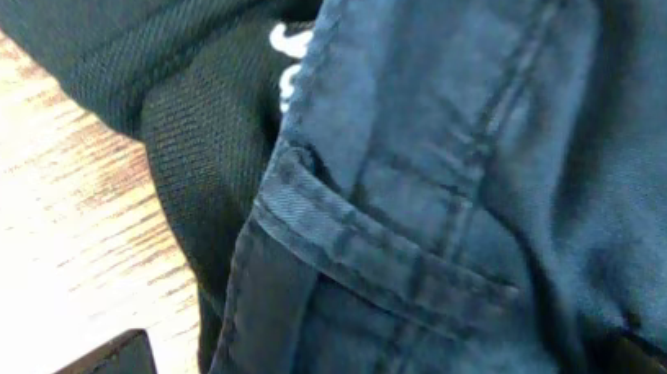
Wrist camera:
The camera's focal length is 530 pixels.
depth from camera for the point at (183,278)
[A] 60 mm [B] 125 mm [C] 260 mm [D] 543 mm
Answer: [B]
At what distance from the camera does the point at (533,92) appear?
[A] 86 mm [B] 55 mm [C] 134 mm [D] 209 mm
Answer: [A]
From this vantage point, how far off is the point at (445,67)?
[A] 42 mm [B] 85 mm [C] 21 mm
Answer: [B]
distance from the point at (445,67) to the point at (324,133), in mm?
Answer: 23 mm
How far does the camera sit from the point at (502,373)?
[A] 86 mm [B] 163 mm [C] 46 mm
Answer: [A]
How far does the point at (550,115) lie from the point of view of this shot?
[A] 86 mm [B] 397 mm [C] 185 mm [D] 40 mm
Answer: [A]
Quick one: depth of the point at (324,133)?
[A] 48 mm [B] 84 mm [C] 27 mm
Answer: [B]
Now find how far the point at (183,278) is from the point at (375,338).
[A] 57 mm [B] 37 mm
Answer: [A]
